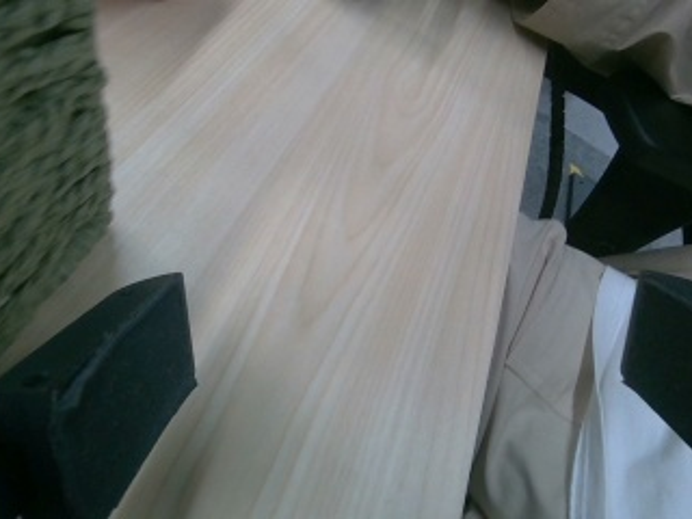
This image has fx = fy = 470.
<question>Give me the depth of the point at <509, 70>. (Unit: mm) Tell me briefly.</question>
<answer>287 mm.</answer>
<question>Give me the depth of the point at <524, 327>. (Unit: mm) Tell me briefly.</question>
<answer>269 mm.</answer>
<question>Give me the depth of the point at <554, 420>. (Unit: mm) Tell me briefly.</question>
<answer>264 mm.</answer>
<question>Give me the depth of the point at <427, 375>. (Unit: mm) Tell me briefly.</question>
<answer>165 mm.</answer>
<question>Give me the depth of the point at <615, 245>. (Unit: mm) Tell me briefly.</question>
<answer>431 mm.</answer>
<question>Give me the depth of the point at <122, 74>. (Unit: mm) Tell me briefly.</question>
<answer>174 mm.</answer>
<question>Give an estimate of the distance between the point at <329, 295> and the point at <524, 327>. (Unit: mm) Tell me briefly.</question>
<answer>Somewhere around 153 mm.</answer>
